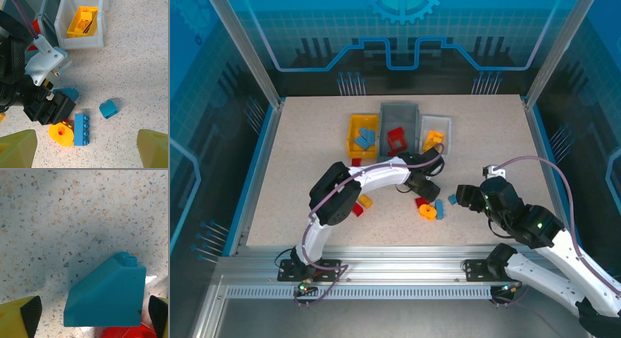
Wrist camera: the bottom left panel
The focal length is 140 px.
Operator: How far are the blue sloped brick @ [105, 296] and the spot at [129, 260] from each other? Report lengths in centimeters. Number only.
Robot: 2.5
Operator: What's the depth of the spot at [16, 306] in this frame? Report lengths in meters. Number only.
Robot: 0.076
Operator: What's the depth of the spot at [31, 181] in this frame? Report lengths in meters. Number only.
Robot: 0.099
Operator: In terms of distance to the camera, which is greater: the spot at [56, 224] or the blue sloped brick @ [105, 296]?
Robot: spot at [56, 224]
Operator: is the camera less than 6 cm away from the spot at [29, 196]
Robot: no
